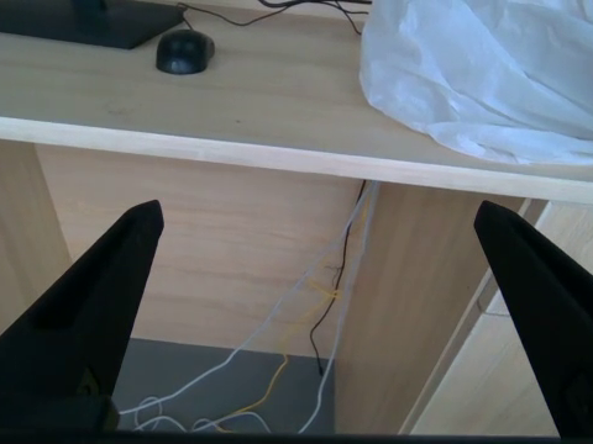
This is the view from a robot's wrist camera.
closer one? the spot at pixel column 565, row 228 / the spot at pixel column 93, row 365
The spot at pixel column 93, row 365.

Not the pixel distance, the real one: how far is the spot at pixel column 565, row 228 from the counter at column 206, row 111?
30.4 cm.

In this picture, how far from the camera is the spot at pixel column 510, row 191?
30.3 cm.

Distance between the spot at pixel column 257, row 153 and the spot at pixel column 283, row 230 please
61.3 cm.

